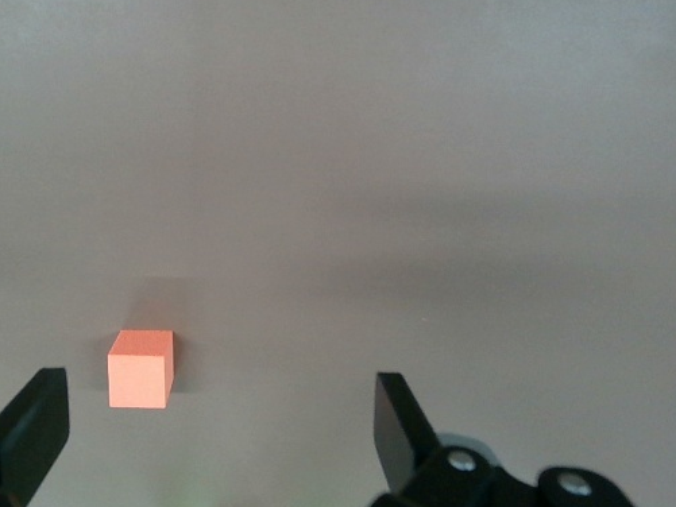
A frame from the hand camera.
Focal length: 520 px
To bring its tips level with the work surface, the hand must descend 41.0 cm.
